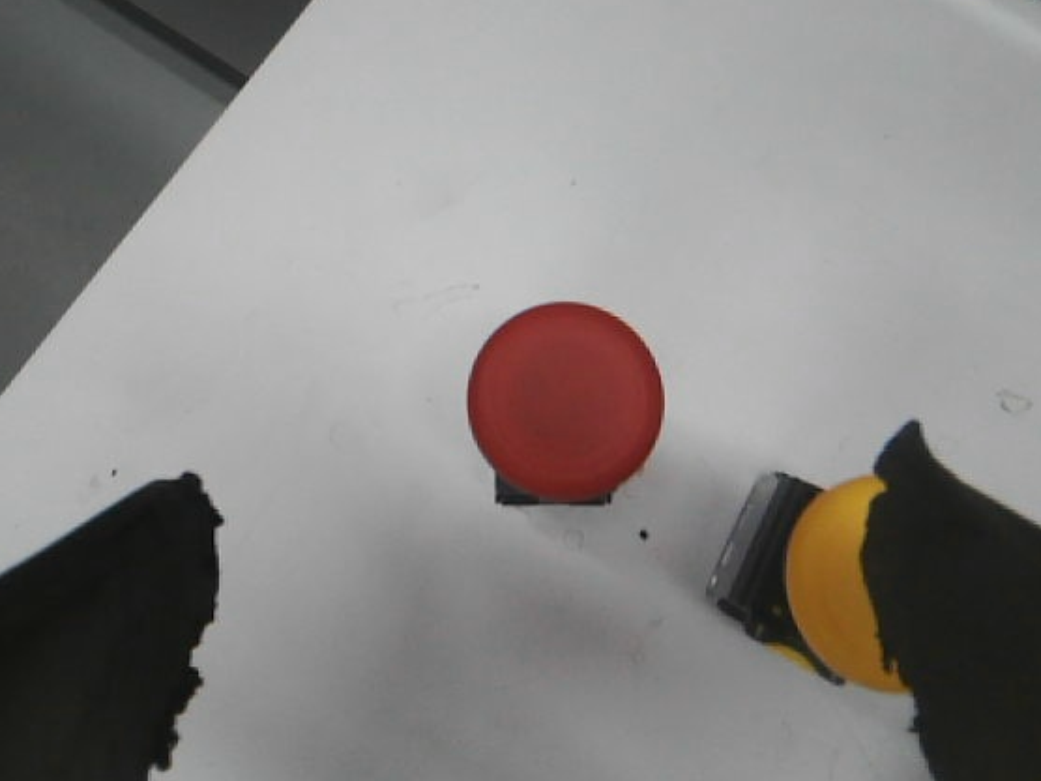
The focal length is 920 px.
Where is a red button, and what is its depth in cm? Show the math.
Pixel: (566, 392)
Opposite edges: (565, 304), (565, 501)
Apparent span = 501 - 304 = 197 px
Actual span ≈ 3.8 cm
Depth = focal length × actual span / apparent span = 920 × 3.8 / 197 = 17.7 cm
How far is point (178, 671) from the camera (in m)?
0.100
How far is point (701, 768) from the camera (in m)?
0.231
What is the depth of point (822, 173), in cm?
26.8
